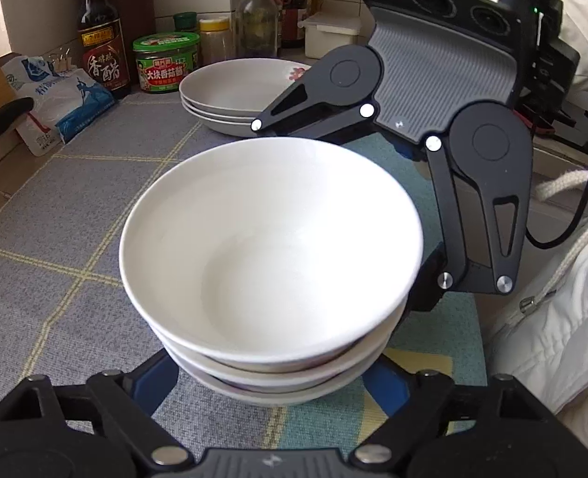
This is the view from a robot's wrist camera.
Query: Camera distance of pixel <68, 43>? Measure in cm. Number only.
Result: 40.8
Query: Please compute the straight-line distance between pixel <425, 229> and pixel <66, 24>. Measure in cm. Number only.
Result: 59.7
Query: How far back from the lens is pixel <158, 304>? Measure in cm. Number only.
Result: 11.4
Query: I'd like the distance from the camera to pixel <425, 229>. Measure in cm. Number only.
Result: 26.7
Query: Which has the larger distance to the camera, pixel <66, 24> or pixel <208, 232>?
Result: pixel <66, 24>
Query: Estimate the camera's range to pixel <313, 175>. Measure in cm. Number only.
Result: 15.6
